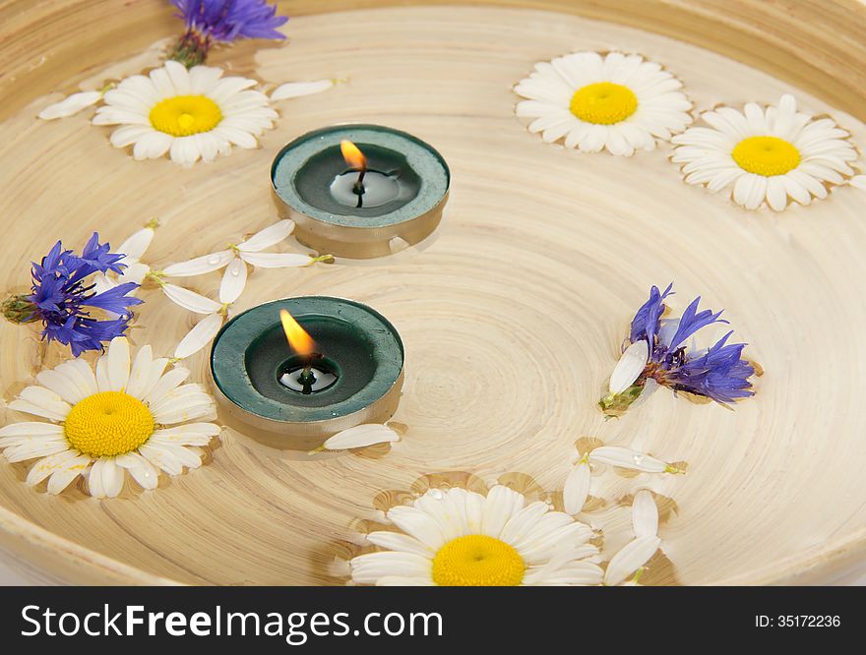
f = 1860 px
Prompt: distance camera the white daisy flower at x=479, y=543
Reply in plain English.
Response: From where the picture was taken, the white daisy flower at x=479, y=543 is about 353 millimeters away.

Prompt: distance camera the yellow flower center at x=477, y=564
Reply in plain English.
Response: From where the picture was taken, the yellow flower center at x=477, y=564 is about 348 millimeters away.

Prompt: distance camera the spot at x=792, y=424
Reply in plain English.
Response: From where the picture was taken, the spot at x=792, y=424 is about 378 millimeters away.

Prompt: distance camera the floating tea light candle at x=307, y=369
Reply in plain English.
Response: From where the picture was taken, the floating tea light candle at x=307, y=369 is about 377 millimeters away.

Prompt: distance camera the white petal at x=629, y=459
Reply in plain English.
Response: From where the picture was taken, the white petal at x=629, y=459 is about 372 millimeters away.

